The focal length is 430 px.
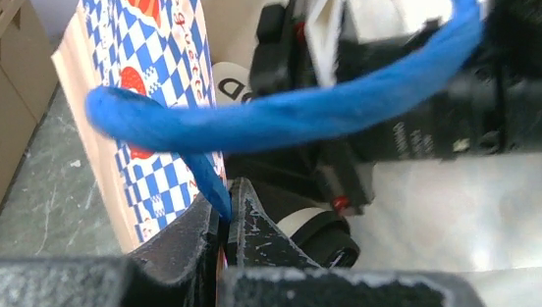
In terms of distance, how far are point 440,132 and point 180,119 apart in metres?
0.14

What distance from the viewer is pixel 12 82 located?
0.47 metres

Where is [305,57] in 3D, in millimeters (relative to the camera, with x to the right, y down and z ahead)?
(14, -39, 169)

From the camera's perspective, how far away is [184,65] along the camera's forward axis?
13.6 centimetres

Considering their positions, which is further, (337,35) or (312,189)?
(312,189)

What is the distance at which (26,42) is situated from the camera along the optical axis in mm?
493

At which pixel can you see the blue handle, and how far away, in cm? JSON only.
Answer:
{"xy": [306, 108], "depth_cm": 6.0}

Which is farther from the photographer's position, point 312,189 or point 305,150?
point 312,189

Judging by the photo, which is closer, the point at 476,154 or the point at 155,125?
the point at 155,125

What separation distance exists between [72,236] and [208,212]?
0.41 metres

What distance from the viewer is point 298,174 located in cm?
23.0

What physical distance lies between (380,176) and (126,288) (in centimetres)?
21.5

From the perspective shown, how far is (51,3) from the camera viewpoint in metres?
0.63

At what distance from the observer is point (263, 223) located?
0.10 meters

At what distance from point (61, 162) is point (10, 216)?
0.08m

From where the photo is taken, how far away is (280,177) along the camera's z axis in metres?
0.24

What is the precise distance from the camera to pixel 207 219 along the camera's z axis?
0.10 meters

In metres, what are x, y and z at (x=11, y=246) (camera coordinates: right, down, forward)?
(-0.280, 0.101, 0.445)
